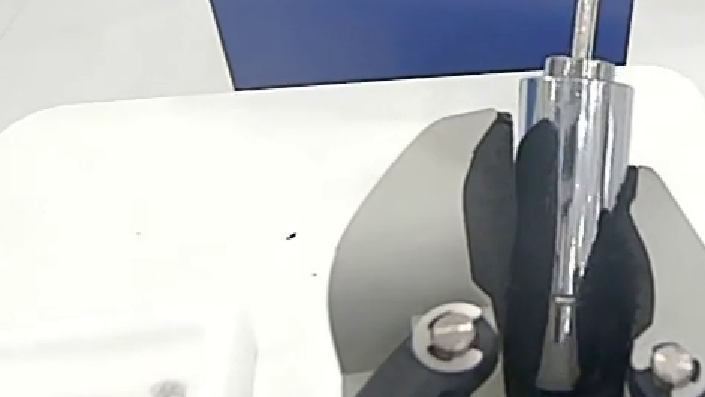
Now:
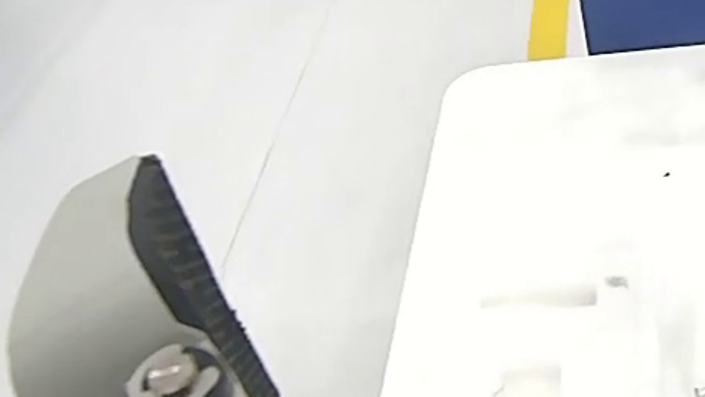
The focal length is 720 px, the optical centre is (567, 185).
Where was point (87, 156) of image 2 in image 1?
out of view
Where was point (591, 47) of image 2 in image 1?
[238, 91]
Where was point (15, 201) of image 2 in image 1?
out of view
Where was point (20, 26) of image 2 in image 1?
out of view
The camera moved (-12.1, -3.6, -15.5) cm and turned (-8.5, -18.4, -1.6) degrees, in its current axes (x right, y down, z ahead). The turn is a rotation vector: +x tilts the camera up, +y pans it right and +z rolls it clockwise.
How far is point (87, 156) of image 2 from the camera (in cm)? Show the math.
Same point in image 1: out of view, so can't triangulate
Depth by eye ≈ 182.8 cm
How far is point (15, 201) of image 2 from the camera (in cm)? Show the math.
Same point in image 1: out of view, so can't triangulate
Depth by eye ≈ 175.1 cm
